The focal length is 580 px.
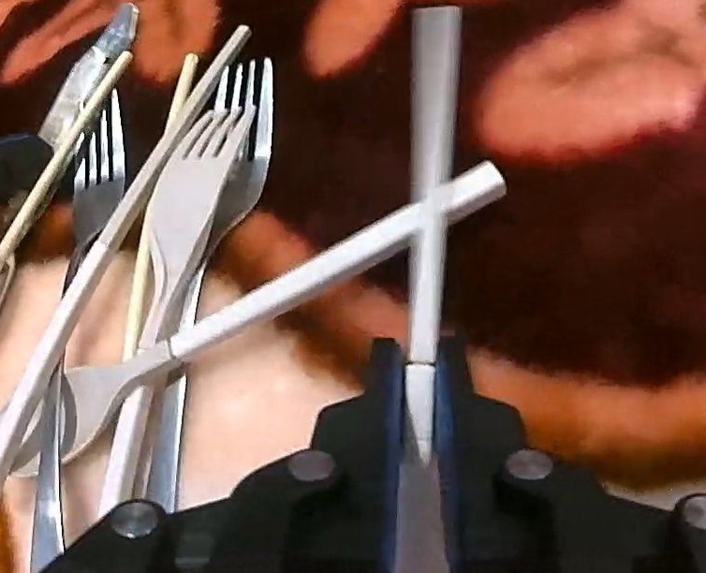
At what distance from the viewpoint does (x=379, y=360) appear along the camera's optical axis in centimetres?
11.4

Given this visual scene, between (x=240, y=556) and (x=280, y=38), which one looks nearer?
(x=240, y=556)

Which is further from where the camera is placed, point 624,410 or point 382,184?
point 382,184

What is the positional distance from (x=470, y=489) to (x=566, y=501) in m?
0.015

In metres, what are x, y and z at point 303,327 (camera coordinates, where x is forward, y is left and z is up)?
(0.144, 0.012, -0.010)

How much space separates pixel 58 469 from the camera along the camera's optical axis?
14.1 cm

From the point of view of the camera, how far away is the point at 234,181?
0.162 m

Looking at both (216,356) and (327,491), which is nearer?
(327,491)

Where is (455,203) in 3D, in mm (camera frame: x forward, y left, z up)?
(126, -23, 18)

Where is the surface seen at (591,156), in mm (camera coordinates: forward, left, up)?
(136, -61, 32)

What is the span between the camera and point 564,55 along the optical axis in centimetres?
14.9

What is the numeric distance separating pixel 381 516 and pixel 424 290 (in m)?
0.059

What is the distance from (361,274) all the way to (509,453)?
68 millimetres

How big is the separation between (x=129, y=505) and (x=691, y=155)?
146 mm

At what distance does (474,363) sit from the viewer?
0.128 metres

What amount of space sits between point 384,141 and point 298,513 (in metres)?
0.108

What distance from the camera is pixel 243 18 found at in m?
0.192

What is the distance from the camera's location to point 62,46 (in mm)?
224

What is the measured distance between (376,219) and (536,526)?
0.303ft

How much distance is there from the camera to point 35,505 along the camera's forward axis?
0.138 metres

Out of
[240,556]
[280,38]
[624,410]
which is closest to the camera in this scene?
[240,556]

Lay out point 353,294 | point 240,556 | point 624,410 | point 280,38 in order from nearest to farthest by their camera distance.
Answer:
1. point 240,556
2. point 624,410
3. point 353,294
4. point 280,38

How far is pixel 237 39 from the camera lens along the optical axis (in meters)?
0.178
